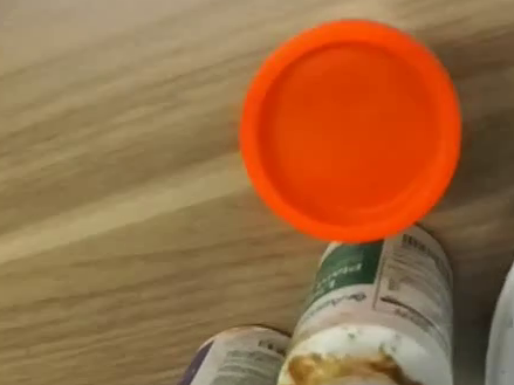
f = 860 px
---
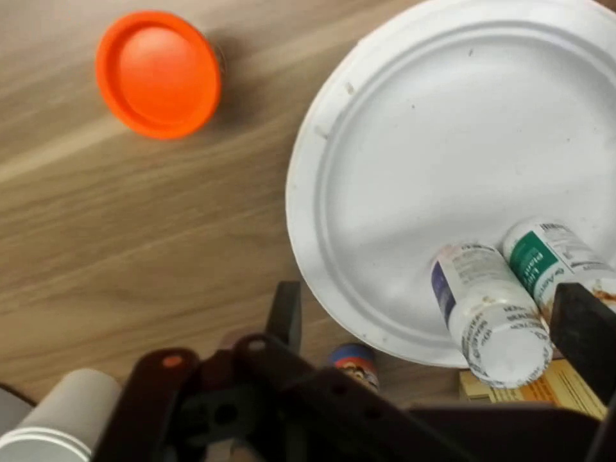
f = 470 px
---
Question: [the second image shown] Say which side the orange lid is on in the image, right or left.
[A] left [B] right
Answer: [A] left

